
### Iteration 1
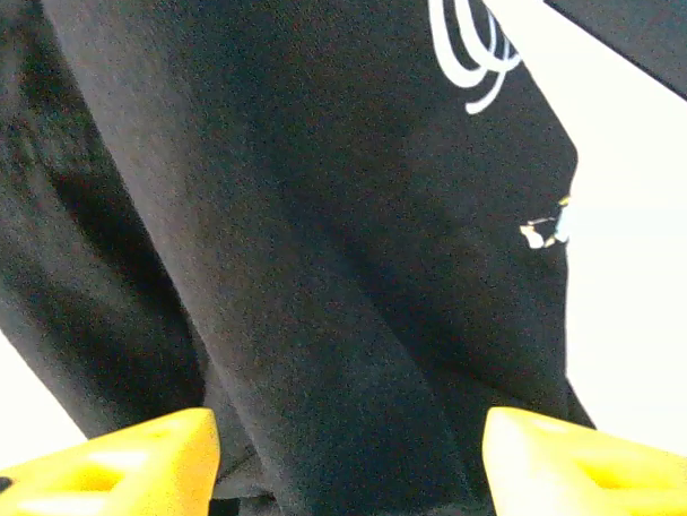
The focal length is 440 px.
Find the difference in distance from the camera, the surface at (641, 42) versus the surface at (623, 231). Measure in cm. 8.7
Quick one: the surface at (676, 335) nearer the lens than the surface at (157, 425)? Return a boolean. false
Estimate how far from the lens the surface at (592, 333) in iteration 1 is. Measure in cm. 33.8

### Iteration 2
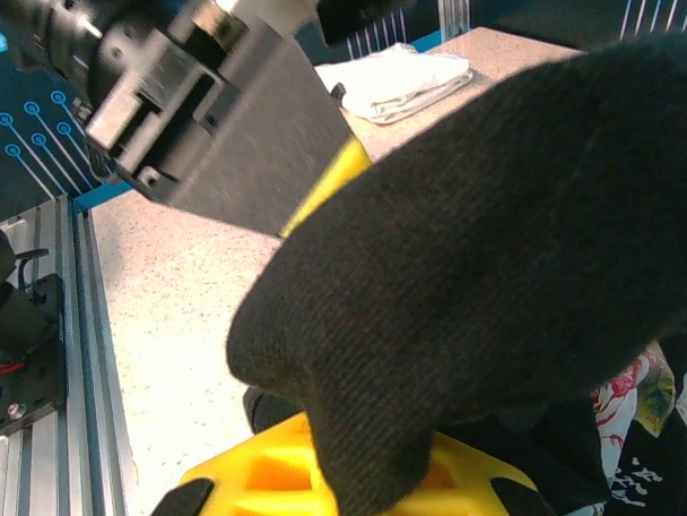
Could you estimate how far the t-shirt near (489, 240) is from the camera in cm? 4.6
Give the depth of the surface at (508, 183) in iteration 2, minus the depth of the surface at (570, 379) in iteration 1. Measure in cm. -27.5
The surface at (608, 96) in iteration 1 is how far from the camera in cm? 45.6

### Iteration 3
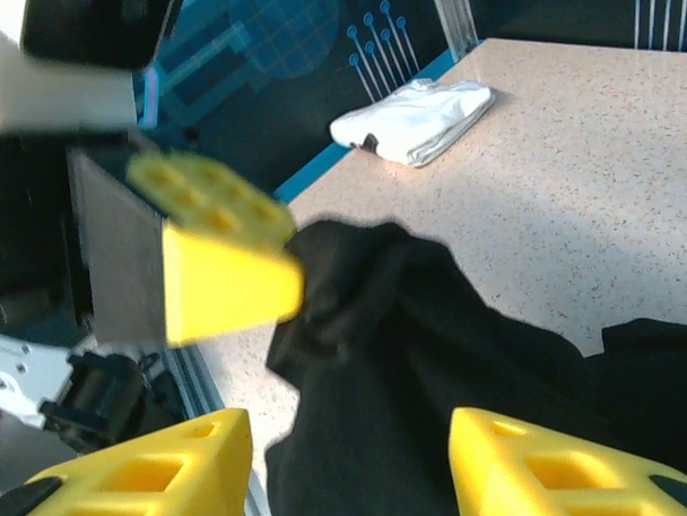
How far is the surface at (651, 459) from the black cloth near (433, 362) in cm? 21.9
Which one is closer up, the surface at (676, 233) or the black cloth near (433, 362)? black cloth near (433, 362)
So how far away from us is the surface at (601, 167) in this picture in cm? 48.5

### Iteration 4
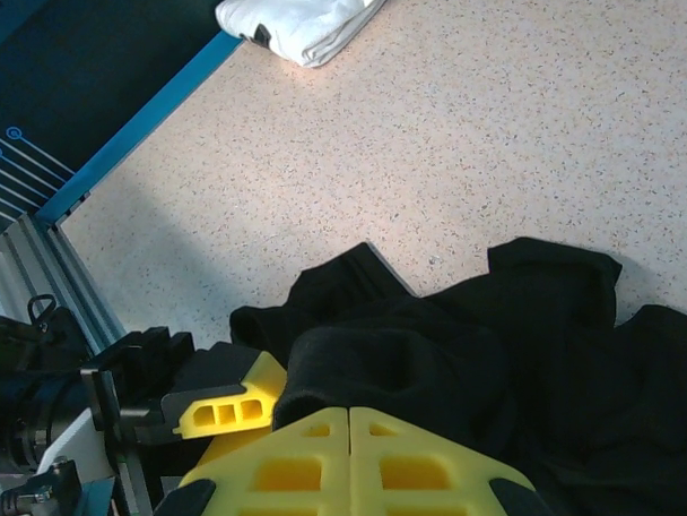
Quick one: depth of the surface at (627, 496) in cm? 27.2
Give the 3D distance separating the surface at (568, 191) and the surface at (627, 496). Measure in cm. 24.7
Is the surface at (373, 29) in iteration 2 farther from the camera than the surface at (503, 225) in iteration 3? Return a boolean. true
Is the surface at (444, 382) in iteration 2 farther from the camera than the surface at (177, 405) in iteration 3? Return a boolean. false

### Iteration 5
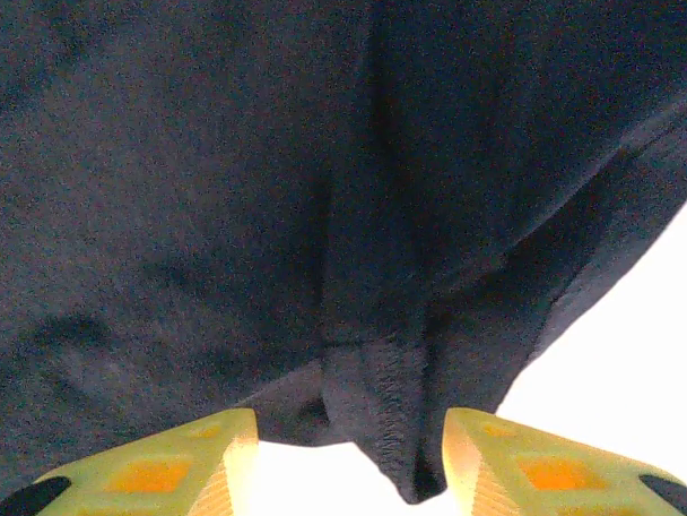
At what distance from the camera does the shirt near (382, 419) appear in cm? 11.9
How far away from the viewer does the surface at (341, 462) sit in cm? 15.1

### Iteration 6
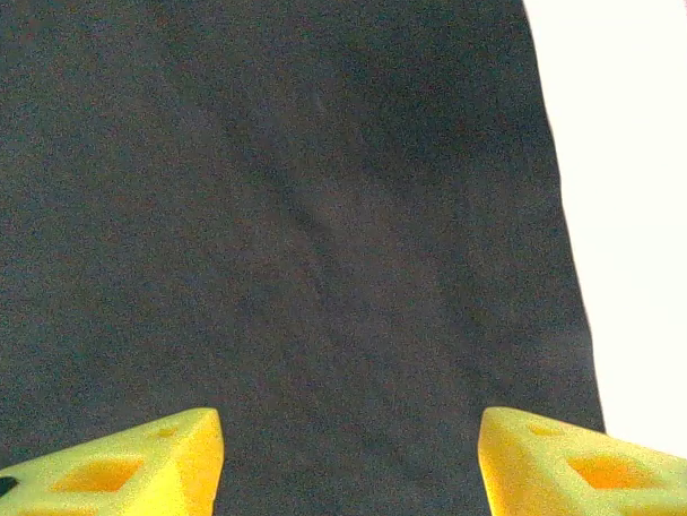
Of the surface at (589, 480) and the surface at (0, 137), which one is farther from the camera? surface at (0, 137)
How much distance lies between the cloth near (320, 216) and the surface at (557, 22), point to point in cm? 14.6
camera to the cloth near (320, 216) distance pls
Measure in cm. 22.2
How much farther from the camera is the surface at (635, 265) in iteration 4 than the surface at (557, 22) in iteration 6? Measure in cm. 14.5
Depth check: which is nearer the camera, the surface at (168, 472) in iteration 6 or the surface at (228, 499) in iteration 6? surface at (168, 472) in iteration 6
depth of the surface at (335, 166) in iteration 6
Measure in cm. 22.3
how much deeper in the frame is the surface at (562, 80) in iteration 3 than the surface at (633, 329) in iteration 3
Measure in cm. 27.3
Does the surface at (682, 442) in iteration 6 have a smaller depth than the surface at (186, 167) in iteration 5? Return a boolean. false
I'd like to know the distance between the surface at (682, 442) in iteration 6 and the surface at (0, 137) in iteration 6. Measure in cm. 38.4
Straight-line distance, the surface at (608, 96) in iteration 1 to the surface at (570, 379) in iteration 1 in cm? 31.0
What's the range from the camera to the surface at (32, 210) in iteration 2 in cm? 65.9
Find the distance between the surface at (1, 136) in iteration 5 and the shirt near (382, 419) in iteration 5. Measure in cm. 12.2
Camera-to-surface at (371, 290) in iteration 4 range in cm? 41.4
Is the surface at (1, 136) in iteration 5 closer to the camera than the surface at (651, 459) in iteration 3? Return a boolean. true
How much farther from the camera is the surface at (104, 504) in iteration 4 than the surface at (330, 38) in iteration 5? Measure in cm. 7.1
